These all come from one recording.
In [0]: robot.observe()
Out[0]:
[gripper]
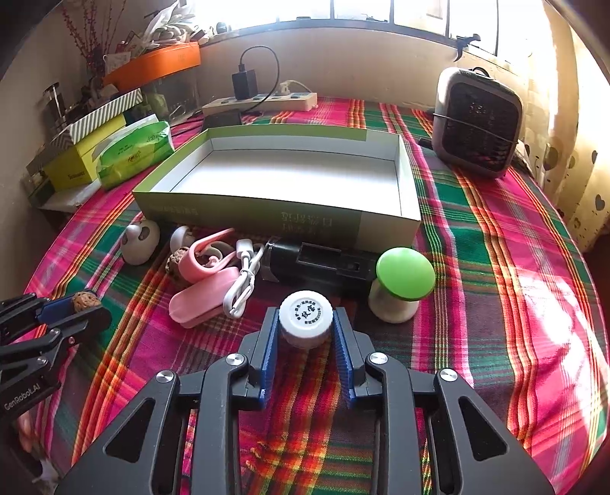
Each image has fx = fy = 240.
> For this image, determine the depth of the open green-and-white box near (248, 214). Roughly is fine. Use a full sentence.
The z-distance from the camera to the open green-and-white box near (248, 214) is 157 mm.
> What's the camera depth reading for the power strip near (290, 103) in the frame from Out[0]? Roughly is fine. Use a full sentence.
From the look of it, the power strip near (290, 103) in the frame from Out[0] is 379 mm from the camera.
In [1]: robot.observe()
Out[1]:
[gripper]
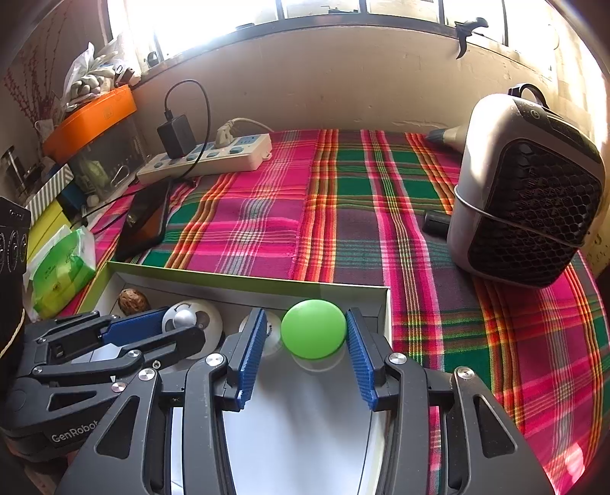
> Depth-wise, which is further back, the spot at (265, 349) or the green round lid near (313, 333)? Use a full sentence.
Comparing how far the spot at (265, 349) and the green round lid near (313, 333) are from the camera, the farther is the spot at (265, 349).
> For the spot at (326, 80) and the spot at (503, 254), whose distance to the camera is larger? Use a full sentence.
Comparing how far the spot at (326, 80) and the spot at (503, 254) are from the camera, the farther is the spot at (326, 80).
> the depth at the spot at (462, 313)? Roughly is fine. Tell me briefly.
The spot at (462, 313) sits 130 mm from the camera.
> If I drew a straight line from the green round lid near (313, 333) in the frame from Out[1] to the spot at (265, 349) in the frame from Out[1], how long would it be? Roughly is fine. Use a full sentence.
The direct distance between the green round lid near (313, 333) in the frame from Out[1] and the spot at (265, 349) in the frame from Out[1] works out to 40 mm.
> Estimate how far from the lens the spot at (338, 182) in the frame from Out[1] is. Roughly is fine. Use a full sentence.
The spot at (338, 182) in the frame from Out[1] lies at roughly 247 mm from the camera.
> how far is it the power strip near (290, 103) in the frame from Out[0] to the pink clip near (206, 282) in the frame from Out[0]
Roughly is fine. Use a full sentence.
The actual distance between the power strip near (290, 103) in the frame from Out[0] and the pink clip near (206, 282) in the frame from Out[0] is close to 400 mm.
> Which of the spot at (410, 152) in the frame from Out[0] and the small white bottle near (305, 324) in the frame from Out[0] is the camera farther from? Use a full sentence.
Looking at the spot at (410, 152) in the frame from Out[0] and the small white bottle near (305, 324) in the frame from Out[0], the one further back is the spot at (410, 152) in the frame from Out[0].
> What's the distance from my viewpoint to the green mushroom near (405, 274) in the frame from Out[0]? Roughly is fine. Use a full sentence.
Relative to the camera, the green mushroom near (405, 274) in the frame from Out[0] sits at a depth of 111 mm.
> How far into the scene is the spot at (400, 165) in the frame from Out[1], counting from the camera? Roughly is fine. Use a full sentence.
The estimated depth of the spot at (400, 165) in the frame from Out[1] from the camera is 261 mm.
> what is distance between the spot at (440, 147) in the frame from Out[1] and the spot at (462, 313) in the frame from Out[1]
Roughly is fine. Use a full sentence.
The spot at (462, 313) in the frame from Out[1] lies at a distance from the spot at (440, 147) in the frame from Out[1] of about 272 mm.
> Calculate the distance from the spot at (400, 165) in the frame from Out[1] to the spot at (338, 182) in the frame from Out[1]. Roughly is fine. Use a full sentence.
From the spot at (400, 165) in the frame from Out[1] to the spot at (338, 182) in the frame from Out[1] it is 90 mm.
